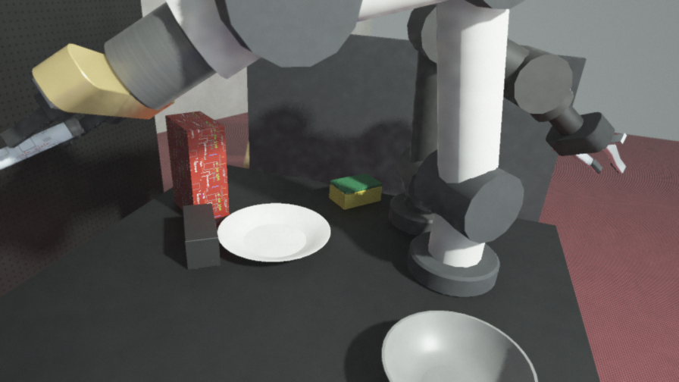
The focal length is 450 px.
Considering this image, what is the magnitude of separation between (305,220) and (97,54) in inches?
19.76

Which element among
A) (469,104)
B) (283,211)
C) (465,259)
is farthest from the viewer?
(283,211)

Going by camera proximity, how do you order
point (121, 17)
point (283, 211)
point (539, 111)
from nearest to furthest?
1. point (539, 111)
2. point (283, 211)
3. point (121, 17)

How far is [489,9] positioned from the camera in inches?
18.89

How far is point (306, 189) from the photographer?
0.932 meters

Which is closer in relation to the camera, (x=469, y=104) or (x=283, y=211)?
(x=469, y=104)

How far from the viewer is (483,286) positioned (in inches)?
25.22

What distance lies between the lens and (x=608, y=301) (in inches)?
81.28

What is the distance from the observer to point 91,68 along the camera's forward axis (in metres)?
0.306

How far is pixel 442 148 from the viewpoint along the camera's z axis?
591 millimetres

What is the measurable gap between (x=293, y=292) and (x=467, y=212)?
264 mm

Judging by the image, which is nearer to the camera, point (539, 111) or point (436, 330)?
point (436, 330)

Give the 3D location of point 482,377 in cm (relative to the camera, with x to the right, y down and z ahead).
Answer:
(16.3, 21.3, 50.9)

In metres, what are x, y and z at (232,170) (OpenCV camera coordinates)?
(-0.240, -0.047, 0.999)

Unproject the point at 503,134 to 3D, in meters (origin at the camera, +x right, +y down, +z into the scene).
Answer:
(0.375, -0.129, 1.020)

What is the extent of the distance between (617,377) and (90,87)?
1.963 m

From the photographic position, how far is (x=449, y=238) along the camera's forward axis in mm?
639

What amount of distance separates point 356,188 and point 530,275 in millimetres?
340

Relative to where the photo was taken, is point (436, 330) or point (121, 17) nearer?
point (436, 330)

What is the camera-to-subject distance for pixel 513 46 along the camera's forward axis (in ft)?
2.268

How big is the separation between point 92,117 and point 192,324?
289 mm

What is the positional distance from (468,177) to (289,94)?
662 mm

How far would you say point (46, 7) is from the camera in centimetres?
73.7
